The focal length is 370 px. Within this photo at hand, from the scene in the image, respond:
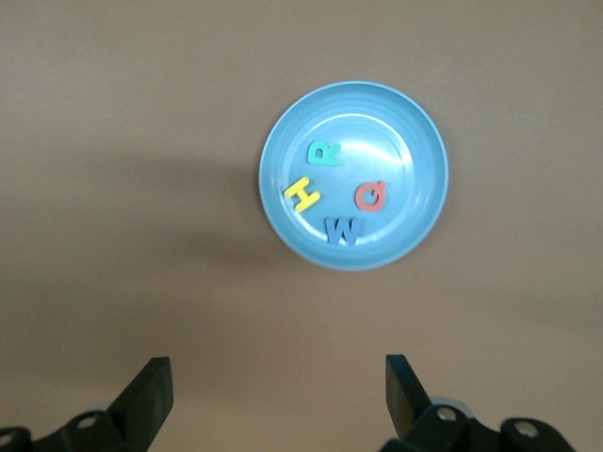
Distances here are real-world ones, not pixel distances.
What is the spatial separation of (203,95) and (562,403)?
1.842ft

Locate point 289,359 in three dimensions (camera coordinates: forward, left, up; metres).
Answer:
(0.454, 0.017, -0.164)

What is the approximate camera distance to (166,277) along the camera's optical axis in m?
0.440

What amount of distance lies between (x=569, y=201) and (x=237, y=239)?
372 mm

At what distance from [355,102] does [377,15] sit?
0.089 metres

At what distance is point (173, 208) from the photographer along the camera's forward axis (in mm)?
422

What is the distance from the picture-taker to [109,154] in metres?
0.413

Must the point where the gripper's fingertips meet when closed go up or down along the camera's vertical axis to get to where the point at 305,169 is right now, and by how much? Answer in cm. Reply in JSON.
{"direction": "up", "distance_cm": 12.4}

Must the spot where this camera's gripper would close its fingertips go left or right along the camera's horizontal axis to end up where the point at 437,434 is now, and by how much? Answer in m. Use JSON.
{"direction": "right", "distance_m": 0.046}

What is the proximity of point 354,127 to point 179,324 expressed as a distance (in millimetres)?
315

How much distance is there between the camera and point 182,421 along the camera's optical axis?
1.576ft

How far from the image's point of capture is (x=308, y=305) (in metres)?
0.439

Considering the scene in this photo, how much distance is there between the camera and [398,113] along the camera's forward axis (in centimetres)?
38.0

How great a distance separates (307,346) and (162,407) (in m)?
0.325

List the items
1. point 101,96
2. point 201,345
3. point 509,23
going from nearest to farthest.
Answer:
point 509,23 → point 101,96 → point 201,345

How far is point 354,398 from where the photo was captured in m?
0.460

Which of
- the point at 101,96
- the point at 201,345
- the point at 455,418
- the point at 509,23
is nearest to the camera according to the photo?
the point at 455,418

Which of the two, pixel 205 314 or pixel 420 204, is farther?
pixel 205 314

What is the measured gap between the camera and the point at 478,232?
409 millimetres

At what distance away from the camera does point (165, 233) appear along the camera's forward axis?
1.407 feet

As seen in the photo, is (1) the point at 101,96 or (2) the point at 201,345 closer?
(1) the point at 101,96

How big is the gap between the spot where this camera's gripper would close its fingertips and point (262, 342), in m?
0.302

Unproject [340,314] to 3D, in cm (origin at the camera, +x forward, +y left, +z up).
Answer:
(43.9, -4.4, -10.4)

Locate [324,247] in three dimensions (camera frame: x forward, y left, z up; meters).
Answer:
(0.412, -0.024, -0.022)

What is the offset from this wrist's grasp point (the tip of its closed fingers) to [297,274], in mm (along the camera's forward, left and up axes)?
(268, -3, 4)

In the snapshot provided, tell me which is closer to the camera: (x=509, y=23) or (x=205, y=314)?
(x=509, y=23)

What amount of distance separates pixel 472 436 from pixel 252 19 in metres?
0.403
